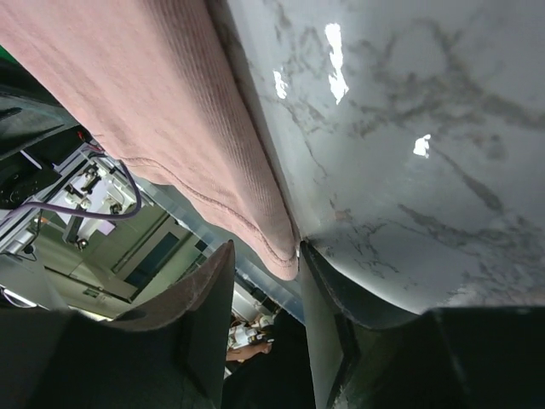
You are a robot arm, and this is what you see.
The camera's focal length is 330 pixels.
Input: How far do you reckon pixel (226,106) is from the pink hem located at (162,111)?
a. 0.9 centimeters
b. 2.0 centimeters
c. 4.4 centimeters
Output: c. 4.4 centimeters
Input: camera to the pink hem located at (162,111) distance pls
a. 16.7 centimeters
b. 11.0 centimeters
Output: b. 11.0 centimeters
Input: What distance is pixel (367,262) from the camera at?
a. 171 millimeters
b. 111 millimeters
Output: b. 111 millimeters
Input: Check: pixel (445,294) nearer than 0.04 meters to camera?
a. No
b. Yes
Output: a. No
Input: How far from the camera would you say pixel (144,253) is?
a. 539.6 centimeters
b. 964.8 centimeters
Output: a. 539.6 centimeters
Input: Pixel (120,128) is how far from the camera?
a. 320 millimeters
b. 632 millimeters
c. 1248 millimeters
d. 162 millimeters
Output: d. 162 millimeters
